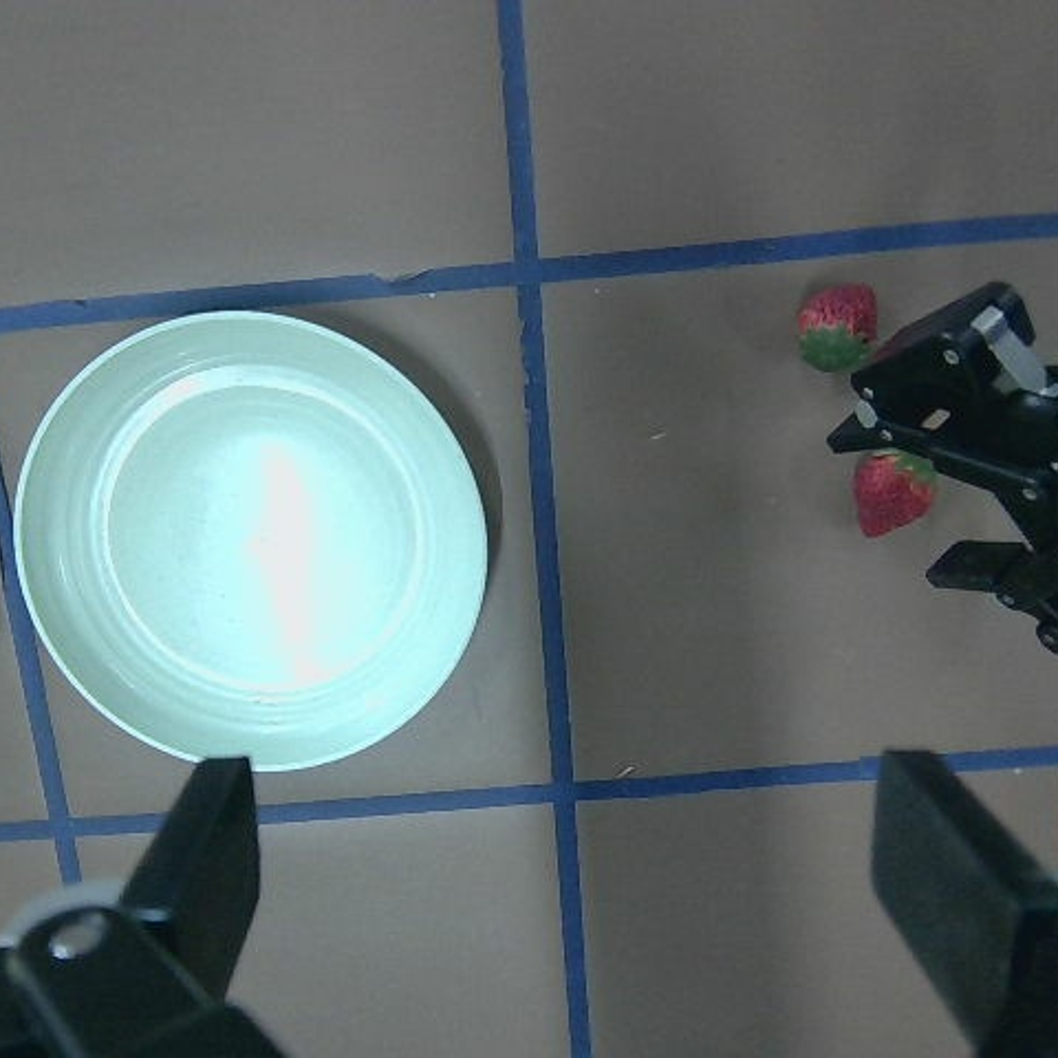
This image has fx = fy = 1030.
> Disregarding distance from the camera, which is smaller: the plate at column 254, row 523 or the strawberry at column 836, row 320?
The strawberry.
> Relative position in the image: is the plate at column 254, row 523 right or left of the strawberry at column 836, row 320?
Left.
> The direction from the plate at column 254, row 523 to the strawberry at column 836, row 320 in the image: down or up?
Up.
